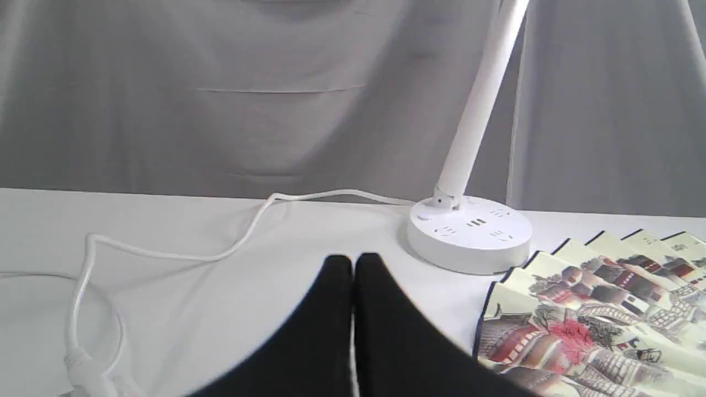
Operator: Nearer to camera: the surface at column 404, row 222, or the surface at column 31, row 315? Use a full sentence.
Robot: The surface at column 404, row 222 and the surface at column 31, row 315 differ in depth, and the closer of them is the surface at column 31, row 315.
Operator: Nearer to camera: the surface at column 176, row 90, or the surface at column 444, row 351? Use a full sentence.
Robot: The surface at column 176, row 90 and the surface at column 444, row 351 differ in depth, and the closer of them is the surface at column 444, row 351.
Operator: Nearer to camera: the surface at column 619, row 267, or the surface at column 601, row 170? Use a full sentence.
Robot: The surface at column 619, row 267 and the surface at column 601, row 170 differ in depth, and the closer of them is the surface at column 619, row 267.
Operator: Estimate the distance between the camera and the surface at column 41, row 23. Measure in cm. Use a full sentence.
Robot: The surface at column 41, row 23 is at a depth of 142.5 centimetres.
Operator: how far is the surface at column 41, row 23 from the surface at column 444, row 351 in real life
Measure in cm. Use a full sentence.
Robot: distance from the surface at column 444, row 351 to the surface at column 41, row 23 is roughly 167.5 centimetres
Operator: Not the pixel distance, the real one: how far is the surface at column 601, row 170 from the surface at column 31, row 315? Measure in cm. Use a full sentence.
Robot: From the surface at column 601, row 170 to the surface at column 31, row 315 it is 142.1 centimetres.
